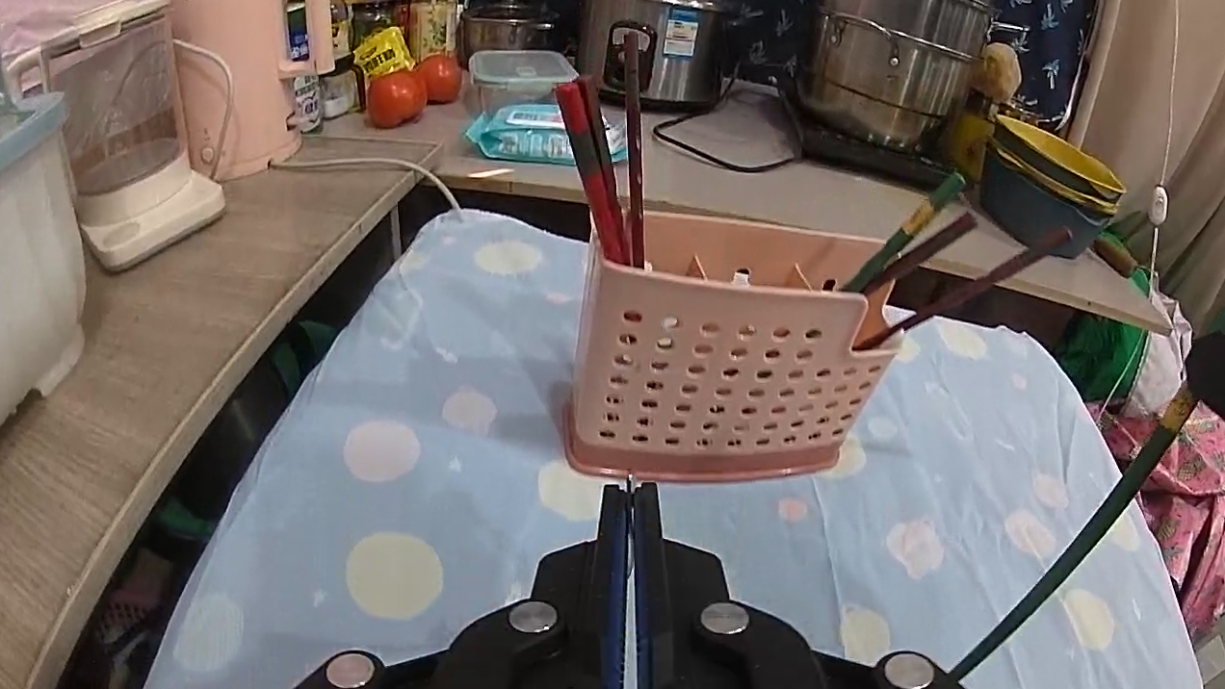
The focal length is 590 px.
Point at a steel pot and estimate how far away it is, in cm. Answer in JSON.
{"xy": [508, 23], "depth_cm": 91.3}
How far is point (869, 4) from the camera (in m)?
0.65
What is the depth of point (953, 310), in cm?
79.3
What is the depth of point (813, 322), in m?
0.29
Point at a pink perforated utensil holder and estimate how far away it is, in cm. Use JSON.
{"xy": [716, 362], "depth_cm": 30.0}
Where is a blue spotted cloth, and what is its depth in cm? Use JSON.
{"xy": [406, 497], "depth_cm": 31.1}
